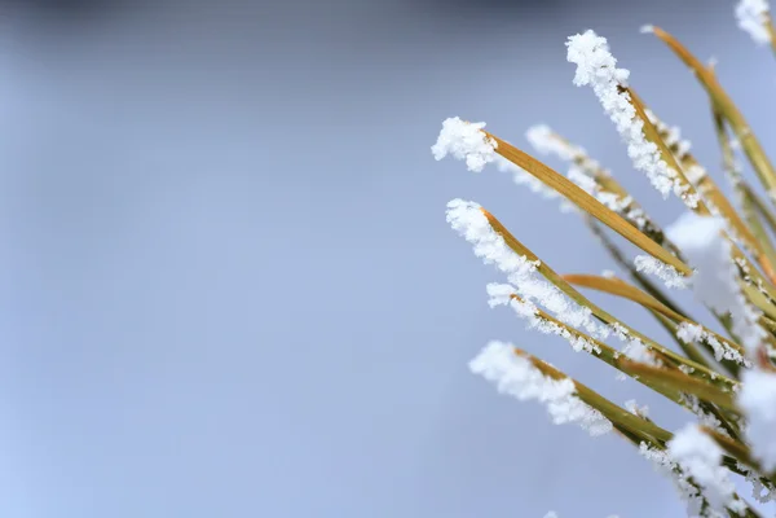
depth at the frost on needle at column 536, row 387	0.098 meters
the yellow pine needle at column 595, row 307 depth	0.117 meters
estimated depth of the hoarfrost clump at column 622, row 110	0.117 meters
